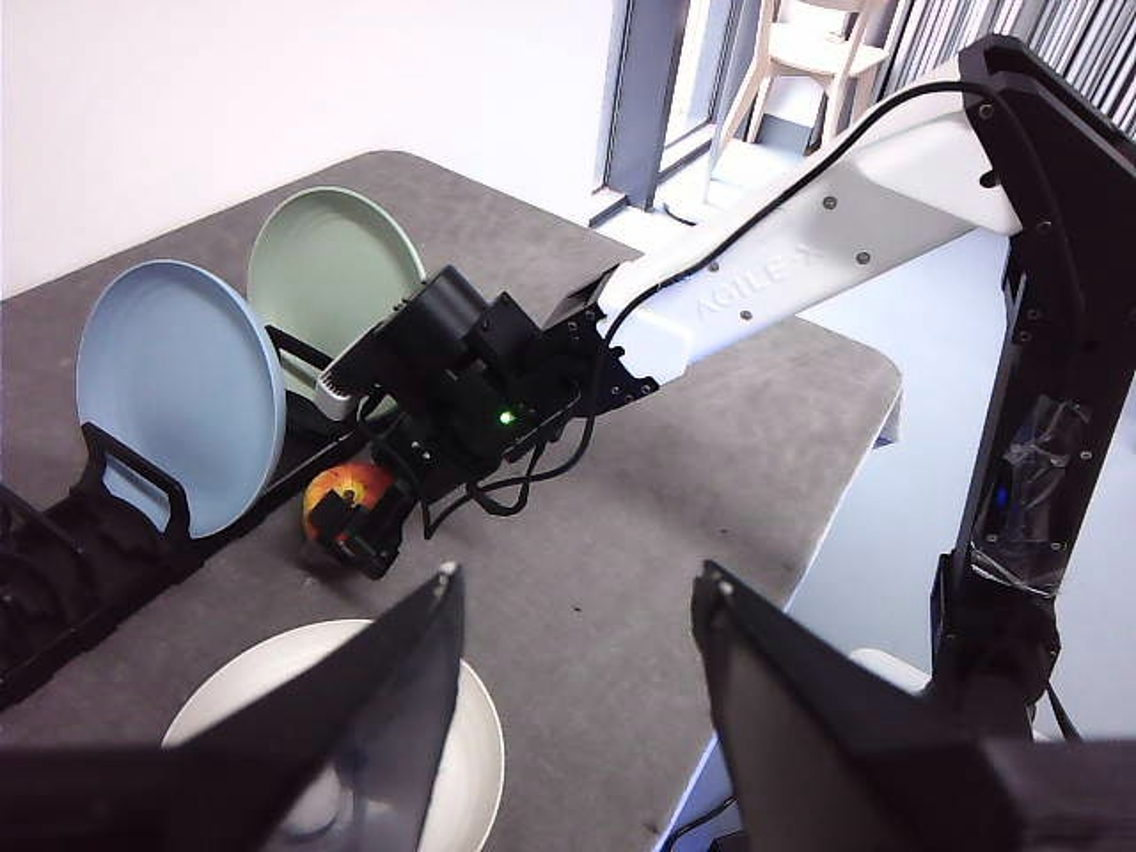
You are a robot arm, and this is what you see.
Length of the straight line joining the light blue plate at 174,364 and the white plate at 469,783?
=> 0.372 m
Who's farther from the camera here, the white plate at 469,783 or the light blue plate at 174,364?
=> The light blue plate
